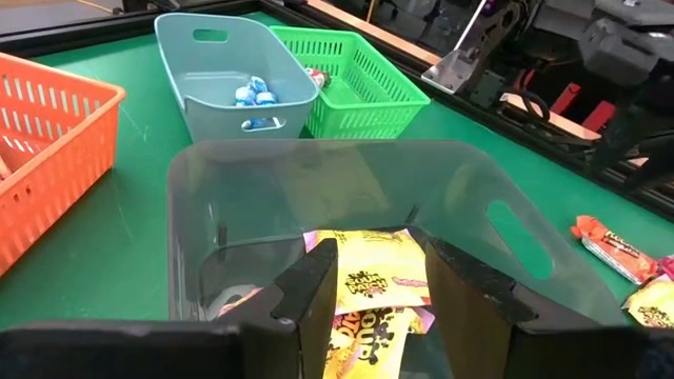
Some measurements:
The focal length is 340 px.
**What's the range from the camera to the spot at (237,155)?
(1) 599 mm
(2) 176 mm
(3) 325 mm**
(2)

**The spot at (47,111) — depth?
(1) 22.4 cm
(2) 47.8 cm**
(1)

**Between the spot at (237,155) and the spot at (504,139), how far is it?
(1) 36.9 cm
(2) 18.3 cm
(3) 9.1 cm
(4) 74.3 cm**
(1)

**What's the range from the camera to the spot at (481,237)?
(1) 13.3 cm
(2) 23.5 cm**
(2)

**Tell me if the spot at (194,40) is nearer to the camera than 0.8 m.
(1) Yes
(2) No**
(1)

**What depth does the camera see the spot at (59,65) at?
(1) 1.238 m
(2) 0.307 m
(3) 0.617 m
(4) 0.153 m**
(2)

